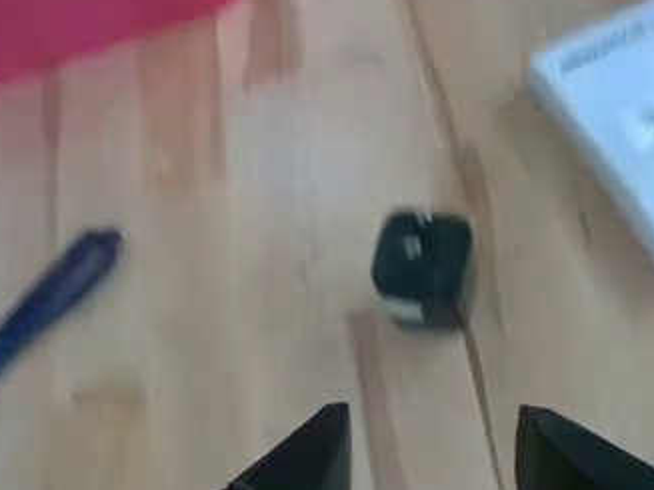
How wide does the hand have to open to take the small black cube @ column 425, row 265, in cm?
3.3 centimetres or so.
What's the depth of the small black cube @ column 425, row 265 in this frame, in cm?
Estimated at 22.0 centimetres.
